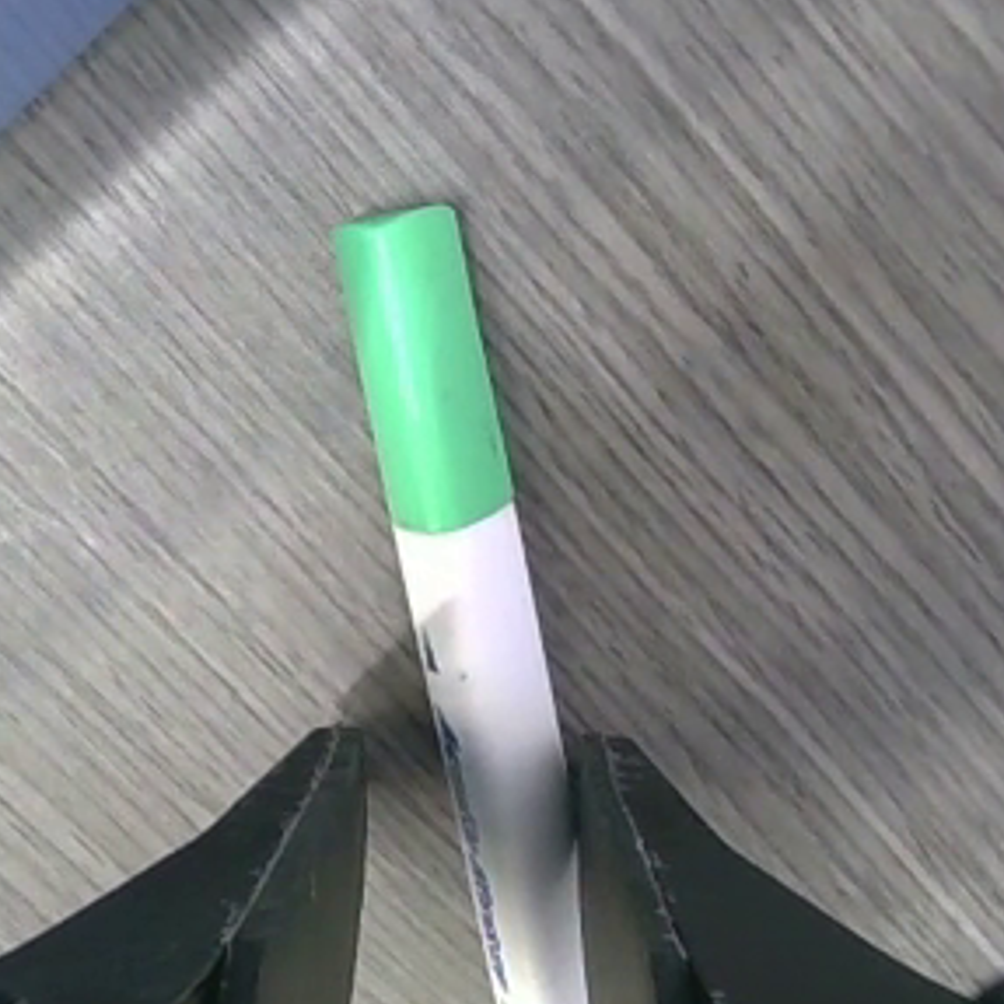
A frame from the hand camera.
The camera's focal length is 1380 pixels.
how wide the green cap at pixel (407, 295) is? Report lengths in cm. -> 1.2 centimeters.
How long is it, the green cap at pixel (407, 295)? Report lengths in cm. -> 3.1 centimeters.
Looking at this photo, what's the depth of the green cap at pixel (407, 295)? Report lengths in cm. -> 13.0 centimeters.
